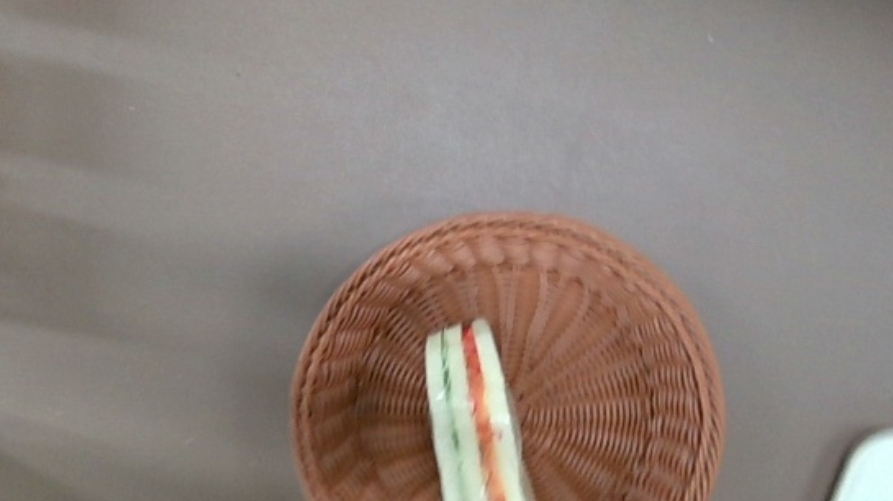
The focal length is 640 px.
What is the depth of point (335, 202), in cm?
46.3
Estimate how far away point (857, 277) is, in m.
0.457
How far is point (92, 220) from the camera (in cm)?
47.1
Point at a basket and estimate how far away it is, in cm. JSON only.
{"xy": [628, 320], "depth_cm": 45.0}
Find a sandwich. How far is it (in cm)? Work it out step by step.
Pixel: (477, 442)
Opposite edges: (435, 451), (519, 437)
Apparent size = √((519 − 435)² + (451 − 437)²) = 85 px
True size ≈ 5.3 cm
Distance = focal length × true size / apparent size = 640 × 5.3 / 85 = 39.9 cm
